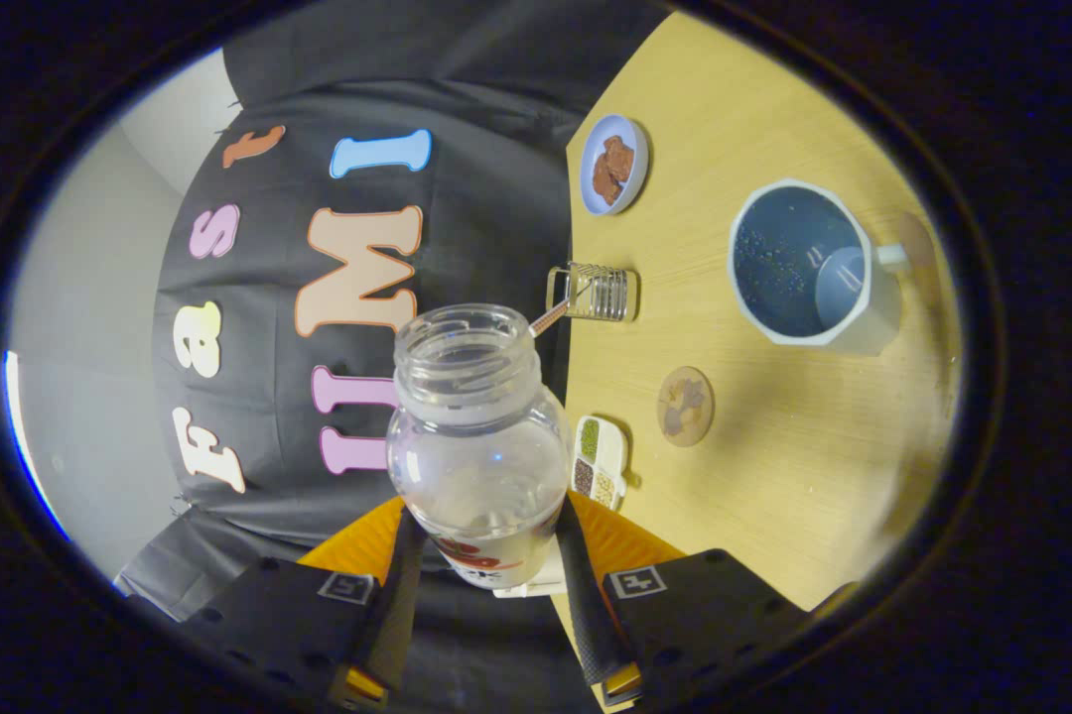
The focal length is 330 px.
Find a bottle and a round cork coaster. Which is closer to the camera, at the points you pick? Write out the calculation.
Bottle: pixel (479, 429), depth ≈ 8.6 cm
Round cork coaster: pixel (687, 405), depth ≈ 27.4 cm
Comparison: 8.6 < 27.4
Closer: bottle
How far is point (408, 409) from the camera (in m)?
0.089
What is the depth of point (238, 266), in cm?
65.5
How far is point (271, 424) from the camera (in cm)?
69.5
